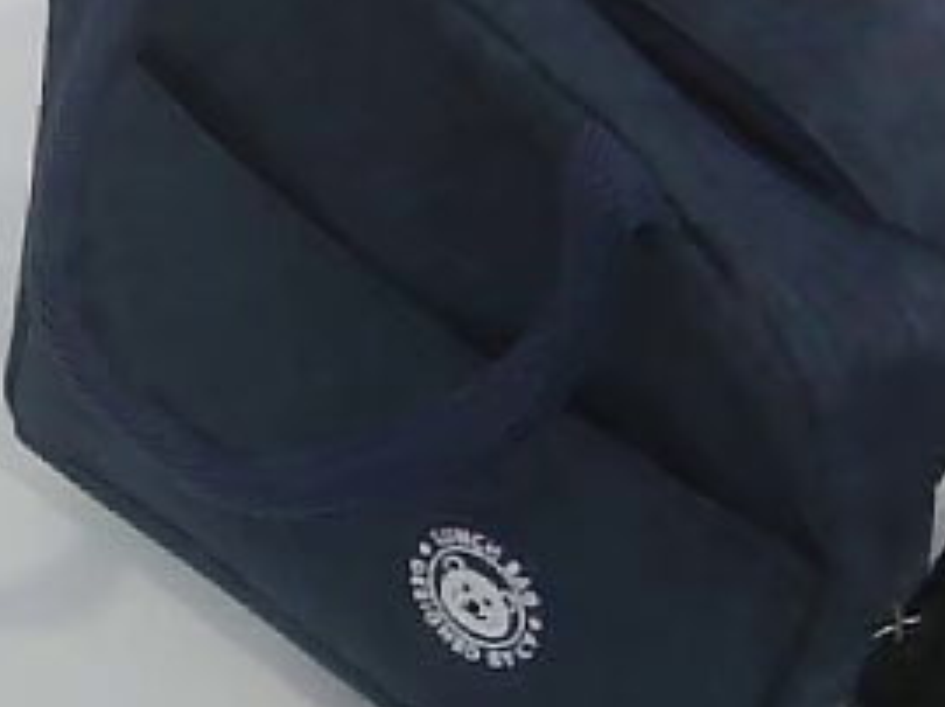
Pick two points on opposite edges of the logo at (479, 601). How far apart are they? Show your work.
Actual size ≈ 3.5 cm
Opposite edges: (420, 542), (533, 656)
Size in the image = √((533 - 420)² + (656 - 542)²) = 161 px
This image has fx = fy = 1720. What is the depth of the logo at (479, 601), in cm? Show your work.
Depth = focal length · actual size / size in the image = 1720 · 3.5 / 161 = 37.4 cm
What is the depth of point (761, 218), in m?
0.303
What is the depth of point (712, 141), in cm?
31.8
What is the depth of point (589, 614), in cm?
35.9
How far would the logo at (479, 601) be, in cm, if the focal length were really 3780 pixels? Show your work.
Depth = focal length · actual size / size in the image = 3780 · 3.5 / 161 = 82.2 cm
